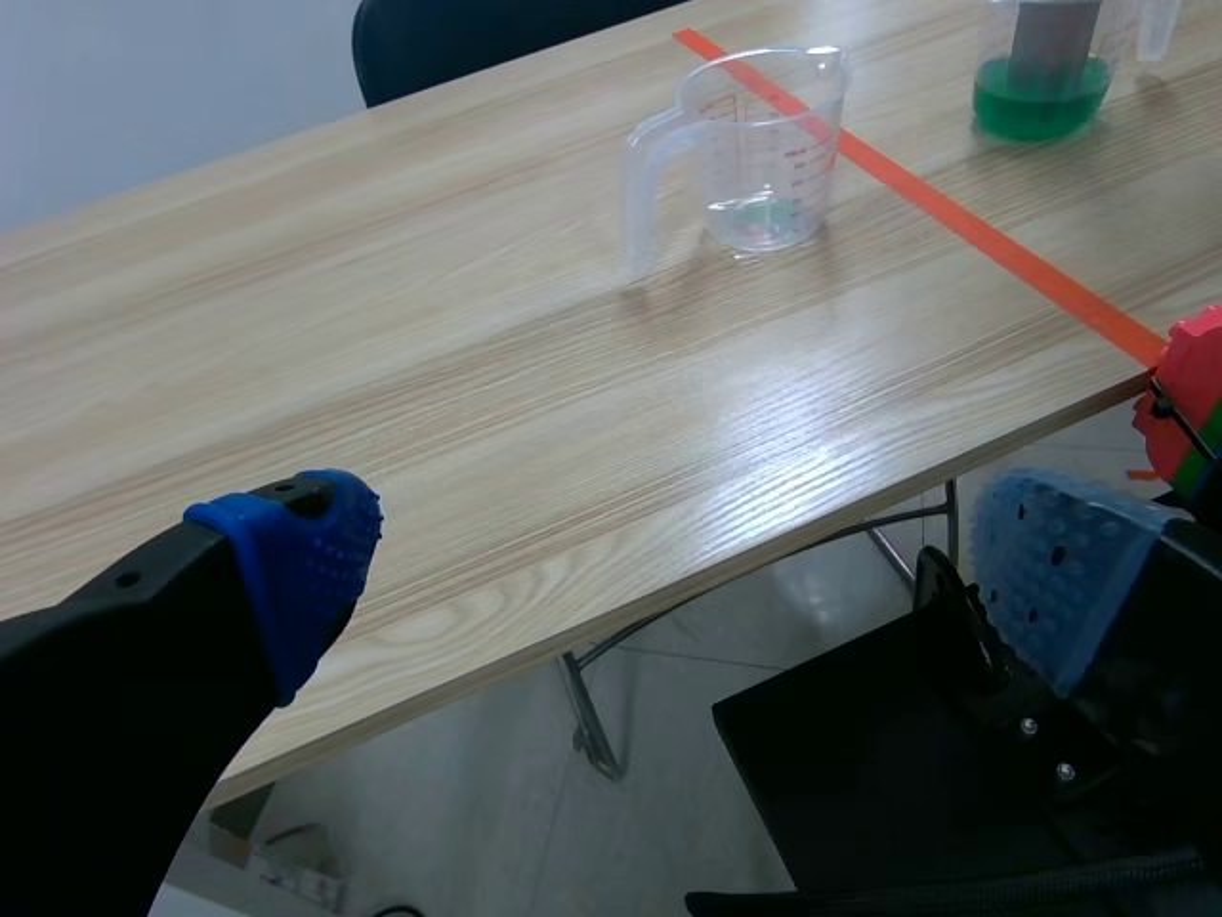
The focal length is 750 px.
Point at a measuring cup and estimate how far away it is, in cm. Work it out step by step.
Position in the image: (766, 148)
Edge pixels: (716, 59), (756, 252)
Size in pixels = √((756 - 716)² + (252 - 59)²) = 197 px
Real size ≈ 11.1 cm
Distance from the camera = focal length · real size / size in pixels = 750 · 11.1 / 197 = 42.3 cm
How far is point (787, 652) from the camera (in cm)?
105.5
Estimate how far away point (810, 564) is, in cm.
113.9
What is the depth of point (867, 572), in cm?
111.4
